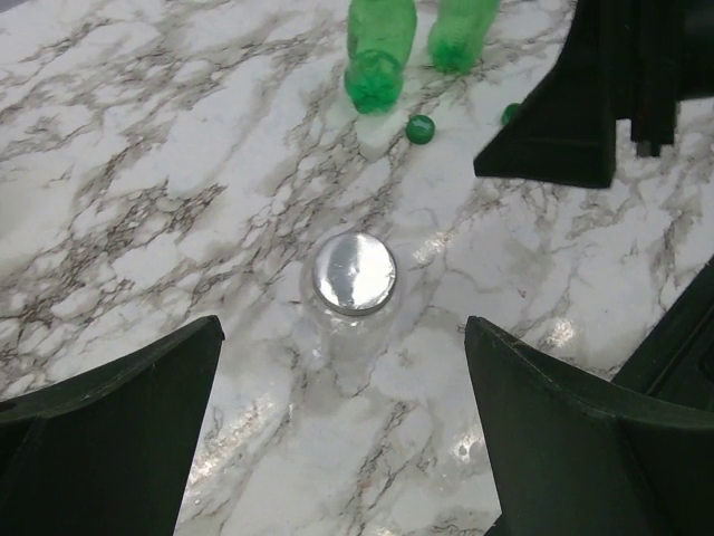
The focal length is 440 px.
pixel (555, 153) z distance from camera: 230 millimetres
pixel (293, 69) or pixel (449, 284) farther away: Pixel (293, 69)
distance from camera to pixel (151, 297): 380 millimetres
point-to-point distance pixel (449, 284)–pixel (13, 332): 376 millimetres
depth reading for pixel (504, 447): 110 millimetres
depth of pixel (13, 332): 360 millimetres
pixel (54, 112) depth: 434 millimetres
